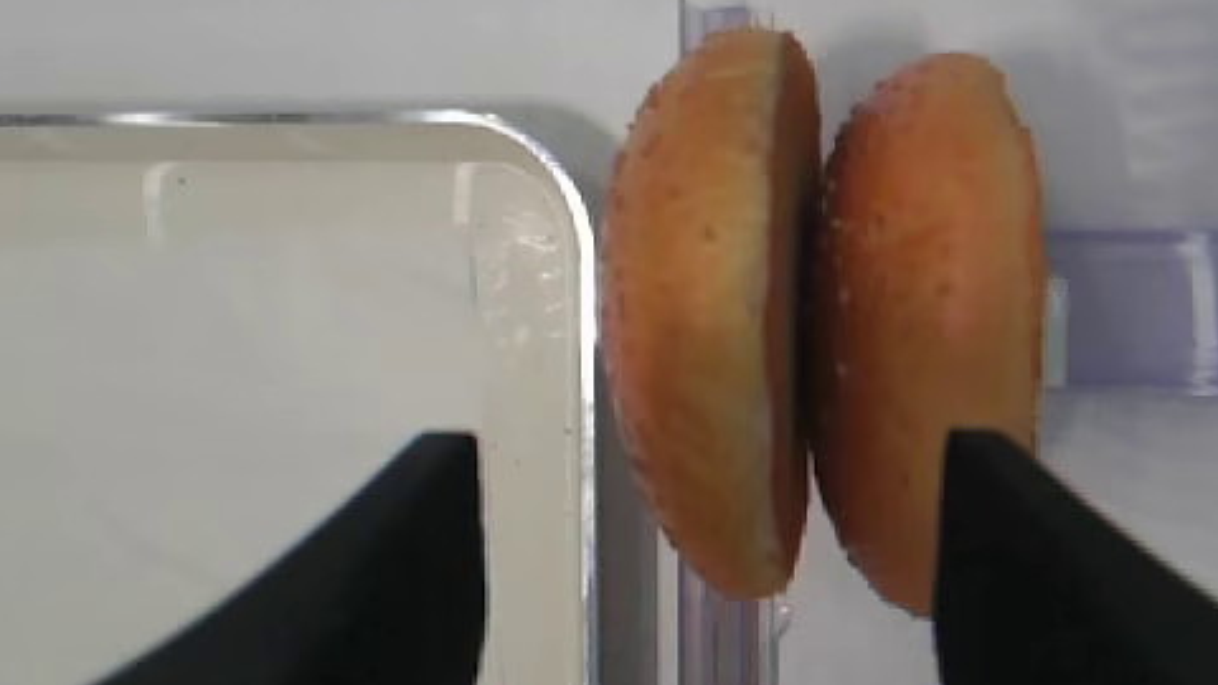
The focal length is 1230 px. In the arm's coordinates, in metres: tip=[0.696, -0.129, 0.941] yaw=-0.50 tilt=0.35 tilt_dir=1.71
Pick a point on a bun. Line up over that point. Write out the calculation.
Bun: at (709, 214)
Going straight down, the gripper lands at: (777, 413)
Offset right in the image ≈ -0.010 m
Offset up in the image ≈ 0.026 m
Image right, in the arm's axes = (cos(yaw), sin(yaw)) = (cos(-0.50), sin(-0.50)) = (0.878, -0.479)
Image up, in the arm's axes = (-sin(yaw), cos(yaw)) = (0.479, 0.878)
Move = offset right * image right + offset up * image up = -0.010 * (0.878, -0.479) + 0.026 * (0.479, 0.878) = (0.004, 0.028) m
Target = tip + move = (0.696, -0.129) + (0.004, 0.028) = (0.700, -0.101) m
Length of the move = sqrt(0.004^2 + 0.028^2) = 0.028 m
Lined up already (within 0.02 m)? 0.028 >= 0.02, so no
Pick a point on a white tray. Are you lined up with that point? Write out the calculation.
White tray: at (173, 328)
Going straight down, the gripper lands at: (777, 413)
Offset right in the image ≈ -0.161 m
Offset up in the image ≈ -0.009 m, after correcting for the viewing angle (in raw pixels, the point is above the landing spot)
Image right, in the arm's axes = (cos(yaw), sin(yaw)) = (cos(-0.50), sin(-0.50)) = (0.878, -0.479)
Image up, in the arm's axes = (-sin(yaw), cos(yaw)) = (0.479, 0.878)
Move = offset right * image right + offset up * image up = -0.161 * (0.878, -0.479) + (-0.009) * (0.479, 0.878) = (-0.146, 0.069) m
Target = tip + move = (0.696, -0.129) + (-0.146, 0.069) = (0.550, -0.060) m
Length of the move = sqrt((-0.146)^2 + 0.069^2) = 0.161 m
Lined up (within 0.02 m)? 0.161 >= 0.02, so no
